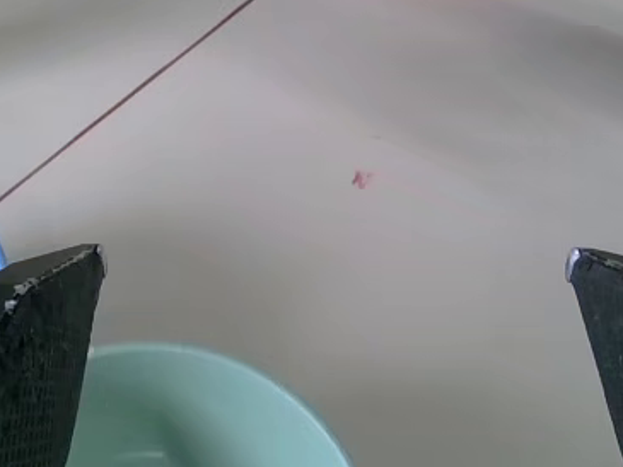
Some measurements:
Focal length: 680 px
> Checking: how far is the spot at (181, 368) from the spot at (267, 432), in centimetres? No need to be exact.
3 centimetres
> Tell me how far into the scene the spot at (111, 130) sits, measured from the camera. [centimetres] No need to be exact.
32 centimetres
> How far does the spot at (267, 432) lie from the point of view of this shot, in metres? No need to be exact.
0.19 metres
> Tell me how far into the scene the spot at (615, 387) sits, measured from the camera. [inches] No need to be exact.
4 inches
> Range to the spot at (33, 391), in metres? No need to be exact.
0.07 metres
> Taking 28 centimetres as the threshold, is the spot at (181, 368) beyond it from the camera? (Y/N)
N
